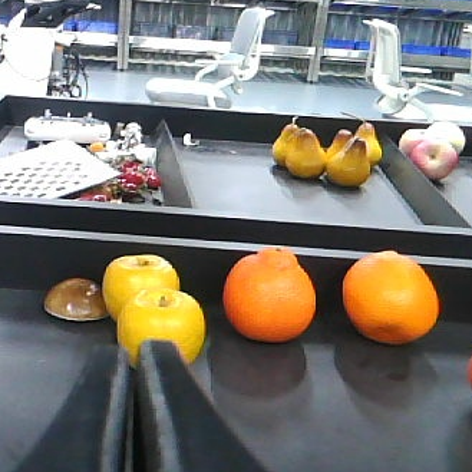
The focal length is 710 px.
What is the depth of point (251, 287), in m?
0.722
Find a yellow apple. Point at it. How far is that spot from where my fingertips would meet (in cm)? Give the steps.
Where the fingertips would meet: pixel (139, 392), depth ≈ 12.0 cm
Yellow apple: pixel (157, 314), depth ≈ 64.6 cm
Ahead = object depth − fingertip depth = 64.6 − 12.0 = 52.6 cm
Right of the fingertips ≈ 1.7 cm
Down from the fingertips ≈ 6.1 cm
Straight-line distance = √(ahead² + right² + down²) = √(52.6² + 1.7² + 6.1²) = 53.0 cm
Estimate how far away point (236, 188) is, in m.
1.249
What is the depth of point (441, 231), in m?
0.902
